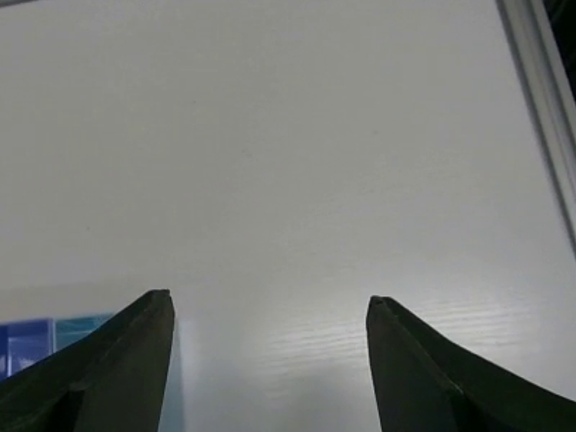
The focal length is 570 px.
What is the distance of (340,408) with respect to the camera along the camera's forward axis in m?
0.43

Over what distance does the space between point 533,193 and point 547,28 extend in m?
0.16

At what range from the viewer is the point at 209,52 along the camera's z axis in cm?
52.2

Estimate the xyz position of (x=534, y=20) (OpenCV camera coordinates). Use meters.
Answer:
(0.225, -0.178, 0.520)

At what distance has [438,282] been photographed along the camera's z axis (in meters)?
0.45

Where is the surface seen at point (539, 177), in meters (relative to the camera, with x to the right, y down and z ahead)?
(0.207, -0.031, 0.469)

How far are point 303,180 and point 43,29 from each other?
29.7 centimetres

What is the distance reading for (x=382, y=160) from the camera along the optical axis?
0.48m

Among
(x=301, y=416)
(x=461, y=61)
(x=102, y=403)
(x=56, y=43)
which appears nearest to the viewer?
(x=102, y=403)

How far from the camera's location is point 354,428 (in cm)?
43.0

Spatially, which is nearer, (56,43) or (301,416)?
(301,416)

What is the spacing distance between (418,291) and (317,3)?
0.914 ft

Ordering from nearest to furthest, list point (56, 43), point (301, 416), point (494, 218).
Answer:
point (301, 416), point (494, 218), point (56, 43)

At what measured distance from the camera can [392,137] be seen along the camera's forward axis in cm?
48.8

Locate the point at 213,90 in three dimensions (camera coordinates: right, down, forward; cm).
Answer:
(-6.7, -11.4, 51.2)

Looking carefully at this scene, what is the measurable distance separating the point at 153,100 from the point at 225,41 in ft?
0.28

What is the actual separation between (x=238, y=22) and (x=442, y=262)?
0.938 ft

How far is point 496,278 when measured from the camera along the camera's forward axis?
1.482ft

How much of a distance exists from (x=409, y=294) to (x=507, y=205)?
0.360 ft

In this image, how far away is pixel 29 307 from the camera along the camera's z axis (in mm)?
471

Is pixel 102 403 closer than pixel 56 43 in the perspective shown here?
Yes

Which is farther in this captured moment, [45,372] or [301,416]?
[301,416]

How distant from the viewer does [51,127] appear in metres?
0.51
